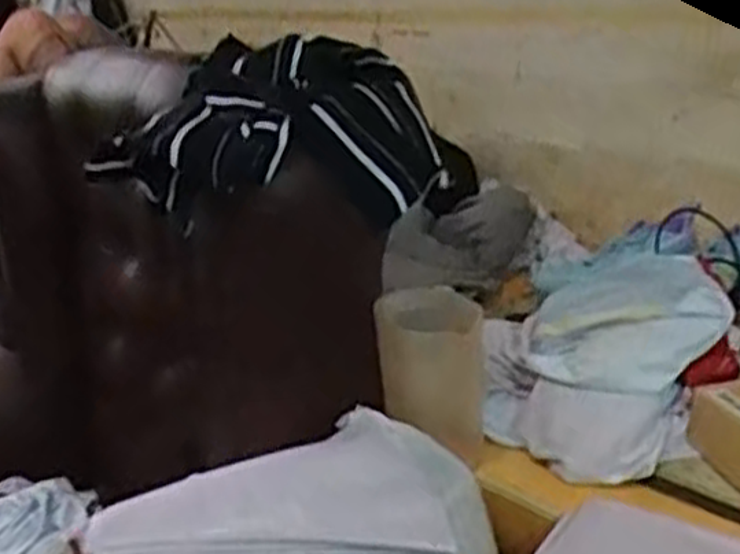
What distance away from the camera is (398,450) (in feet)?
3.575

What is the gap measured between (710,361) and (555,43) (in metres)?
0.829

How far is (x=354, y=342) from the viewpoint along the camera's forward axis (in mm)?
1132

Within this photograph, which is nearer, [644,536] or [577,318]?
[644,536]

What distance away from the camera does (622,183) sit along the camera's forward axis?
177.4 centimetres

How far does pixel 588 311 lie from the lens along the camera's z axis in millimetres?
1214

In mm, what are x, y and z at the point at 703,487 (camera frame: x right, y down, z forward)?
(362, 229, 1069)

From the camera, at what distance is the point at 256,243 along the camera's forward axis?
3.400ft

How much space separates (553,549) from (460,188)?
1044mm

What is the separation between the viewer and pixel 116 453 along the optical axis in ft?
4.721

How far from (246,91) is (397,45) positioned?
3.372 ft

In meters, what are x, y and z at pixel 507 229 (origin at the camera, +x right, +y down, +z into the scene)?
(0.248, -0.086, 1.770)

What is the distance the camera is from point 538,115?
1.880m

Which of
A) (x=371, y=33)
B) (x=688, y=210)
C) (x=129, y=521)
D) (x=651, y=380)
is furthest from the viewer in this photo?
(x=371, y=33)

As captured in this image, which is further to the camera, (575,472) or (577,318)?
(577,318)

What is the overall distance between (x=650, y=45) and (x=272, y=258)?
0.967m

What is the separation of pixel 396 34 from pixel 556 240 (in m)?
0.587

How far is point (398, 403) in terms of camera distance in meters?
1.172

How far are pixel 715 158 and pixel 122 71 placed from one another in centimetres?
97.1

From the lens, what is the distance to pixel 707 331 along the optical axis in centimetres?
117.7

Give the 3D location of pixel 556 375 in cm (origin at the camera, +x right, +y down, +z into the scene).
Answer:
(22.2, 11.7, 116.6)

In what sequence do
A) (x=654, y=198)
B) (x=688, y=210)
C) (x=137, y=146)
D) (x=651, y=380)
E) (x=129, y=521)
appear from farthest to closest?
(x=654, y=198) → (x=688, y=210) → (x=651, y=380) → (x=137, y=146) → (x=129, y=521)

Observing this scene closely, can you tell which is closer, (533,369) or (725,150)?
(533,369)
